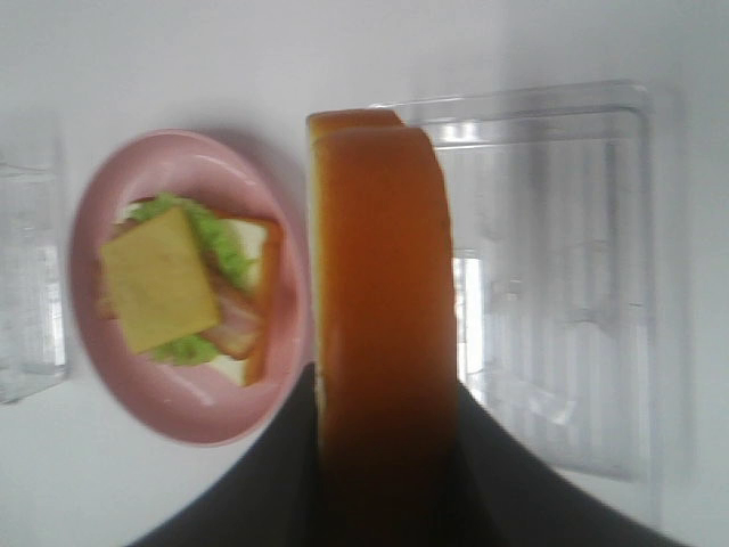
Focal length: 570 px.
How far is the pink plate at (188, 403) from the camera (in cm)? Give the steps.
Actual span ≈ 20.3 cm
Opposite edges: (189, 132), (189, 441)
Span in the image = 441 - 132 = 309 px
Depth = focal length * actual span / span in the image = 570 * 20.3 / 309 = 37.4 cm
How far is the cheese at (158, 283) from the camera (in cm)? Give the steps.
Actual span ≈ 7.7 cm
Opposite edges: (138, 227), (177, 337)
Span in the image = sqrt((177 - 138)^2 + (337 - 227)^2) = 117 px
Depth = focal length * actual span / span in the image = 570 * 7.7 / 117 = 37.5 cm
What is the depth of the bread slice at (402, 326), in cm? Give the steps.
Actual span ≈ 1.9 cm
Opposite edges: (317, 330), (454, 325)
Span in the image = sqrt((454 - 317)^2 + (330 - 325)^2) = 137 px
Depth = focal length * actual span / span in the image = 570 * 1.9 / 137 = 7.9 cm
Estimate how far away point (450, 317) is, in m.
0.078
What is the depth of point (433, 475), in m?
0.080
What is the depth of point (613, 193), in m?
0.285
